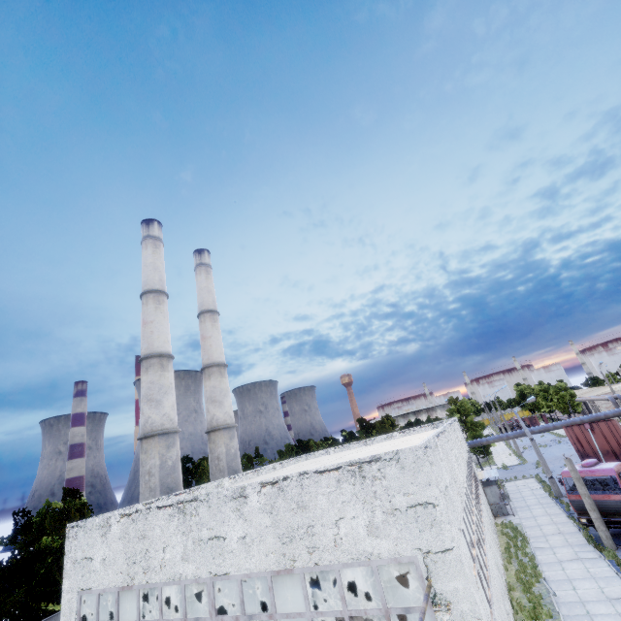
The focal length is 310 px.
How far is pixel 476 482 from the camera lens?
24781mm

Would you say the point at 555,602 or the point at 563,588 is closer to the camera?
the point at 555,602

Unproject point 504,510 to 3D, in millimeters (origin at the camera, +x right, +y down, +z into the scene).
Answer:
(15878, 16435, 25469)

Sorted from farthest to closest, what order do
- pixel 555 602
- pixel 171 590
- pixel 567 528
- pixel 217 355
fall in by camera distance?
pixel 217 355 > pixel 567 528 > pixel 171 590 > pixel 555 602

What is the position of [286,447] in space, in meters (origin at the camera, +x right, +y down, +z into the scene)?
(-3.78, 21.81, 49.31)

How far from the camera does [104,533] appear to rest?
1460 cm

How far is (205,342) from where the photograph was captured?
32719 millimetres

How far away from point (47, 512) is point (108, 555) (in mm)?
10538

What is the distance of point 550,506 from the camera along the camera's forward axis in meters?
25.1

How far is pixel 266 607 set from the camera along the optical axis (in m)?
15.3

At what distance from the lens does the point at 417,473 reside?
956 cm

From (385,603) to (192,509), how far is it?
26.2 feet

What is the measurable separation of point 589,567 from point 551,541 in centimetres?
383

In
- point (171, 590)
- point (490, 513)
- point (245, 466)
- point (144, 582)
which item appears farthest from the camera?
point (245, 466)

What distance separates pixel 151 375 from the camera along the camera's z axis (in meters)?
24.9

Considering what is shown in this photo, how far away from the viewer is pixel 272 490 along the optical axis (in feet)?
37.7

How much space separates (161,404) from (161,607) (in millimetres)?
13924

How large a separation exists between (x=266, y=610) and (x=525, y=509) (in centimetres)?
2251

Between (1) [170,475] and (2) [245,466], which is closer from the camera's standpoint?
(1) [170,475]

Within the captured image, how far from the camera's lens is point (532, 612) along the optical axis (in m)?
13.1

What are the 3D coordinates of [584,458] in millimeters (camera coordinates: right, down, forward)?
(18760, 10127, 21250)

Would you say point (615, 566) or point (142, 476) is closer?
point (615, 566)

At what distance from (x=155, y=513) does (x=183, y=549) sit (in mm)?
2125
